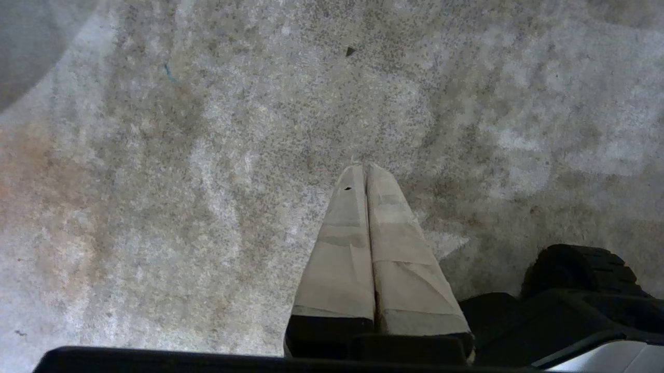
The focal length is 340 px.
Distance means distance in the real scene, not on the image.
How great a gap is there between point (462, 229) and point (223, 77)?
40.9 cm

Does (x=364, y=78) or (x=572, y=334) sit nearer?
(x=572, y=334)

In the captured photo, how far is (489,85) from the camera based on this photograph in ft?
1.489

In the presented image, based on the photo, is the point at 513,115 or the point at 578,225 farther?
the point at 578,225

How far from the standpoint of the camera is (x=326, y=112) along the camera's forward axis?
469 millimetres

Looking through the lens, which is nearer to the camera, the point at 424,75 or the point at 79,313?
the point at 424,75

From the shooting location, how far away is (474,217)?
50.2 centimetres

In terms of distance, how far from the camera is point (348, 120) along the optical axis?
1.546ft

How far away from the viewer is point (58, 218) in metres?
0.522

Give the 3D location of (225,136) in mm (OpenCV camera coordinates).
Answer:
(-151, -79, 480)

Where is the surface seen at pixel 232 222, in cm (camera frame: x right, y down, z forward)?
(-15.0, 4.7, 51.2)

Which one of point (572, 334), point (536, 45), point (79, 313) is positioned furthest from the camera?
point (79, 313)

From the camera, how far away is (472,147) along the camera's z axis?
1.561 ft

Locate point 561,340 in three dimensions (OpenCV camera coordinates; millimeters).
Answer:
(199, 129, 289)

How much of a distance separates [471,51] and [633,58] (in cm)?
21.2

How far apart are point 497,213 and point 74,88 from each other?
634mm

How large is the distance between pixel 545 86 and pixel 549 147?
0.277 feet

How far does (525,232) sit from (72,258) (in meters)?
0.712

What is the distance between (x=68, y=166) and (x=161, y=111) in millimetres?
172

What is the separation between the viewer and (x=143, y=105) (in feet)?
1.550

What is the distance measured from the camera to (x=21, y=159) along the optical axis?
0.499 m

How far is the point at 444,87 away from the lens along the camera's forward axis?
45.6 centimetres

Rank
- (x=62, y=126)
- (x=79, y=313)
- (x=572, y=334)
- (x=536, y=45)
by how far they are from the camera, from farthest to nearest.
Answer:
(x=79, y=313) > (x=62, y=126) > (x=536, y=45) > (x=572, y=334)
